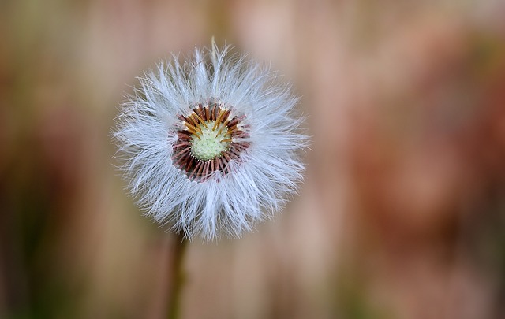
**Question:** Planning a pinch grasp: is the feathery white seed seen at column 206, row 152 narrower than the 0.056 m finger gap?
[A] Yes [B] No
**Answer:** [A] Yes

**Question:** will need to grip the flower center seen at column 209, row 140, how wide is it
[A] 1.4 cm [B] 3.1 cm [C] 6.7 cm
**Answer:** [A] 1.4 cm

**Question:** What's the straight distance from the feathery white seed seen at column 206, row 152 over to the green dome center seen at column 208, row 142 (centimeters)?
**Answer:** 0.2 cm

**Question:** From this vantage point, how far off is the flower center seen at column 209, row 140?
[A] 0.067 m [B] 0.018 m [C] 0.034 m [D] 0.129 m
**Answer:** [D] 0.129 m

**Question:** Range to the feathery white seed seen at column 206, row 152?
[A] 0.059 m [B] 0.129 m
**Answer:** [B] 0.129 m

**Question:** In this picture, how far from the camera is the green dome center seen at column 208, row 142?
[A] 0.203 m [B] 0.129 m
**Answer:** [B] 0.129 m

